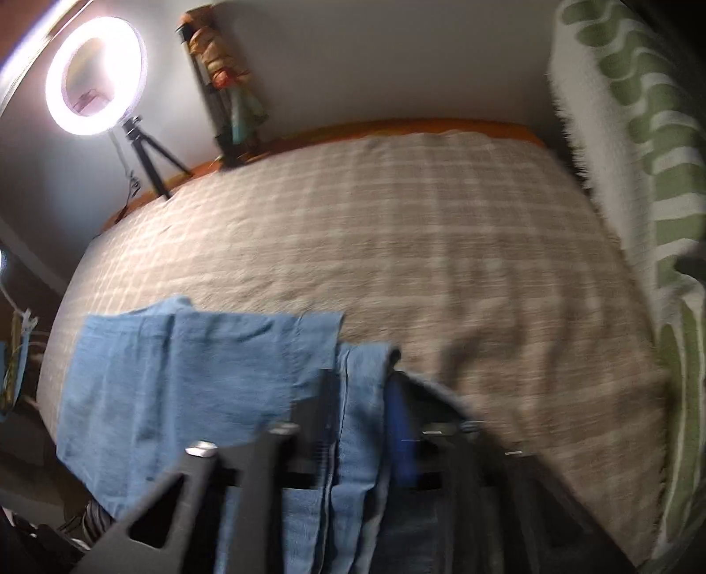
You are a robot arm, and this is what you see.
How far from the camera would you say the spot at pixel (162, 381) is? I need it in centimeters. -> 17.3
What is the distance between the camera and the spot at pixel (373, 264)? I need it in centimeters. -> 22.8
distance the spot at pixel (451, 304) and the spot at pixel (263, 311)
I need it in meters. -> 0.153
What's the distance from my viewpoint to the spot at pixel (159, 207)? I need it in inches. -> 16.0
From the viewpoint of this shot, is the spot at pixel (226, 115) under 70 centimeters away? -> yep
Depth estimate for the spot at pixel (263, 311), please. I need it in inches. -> 8.8
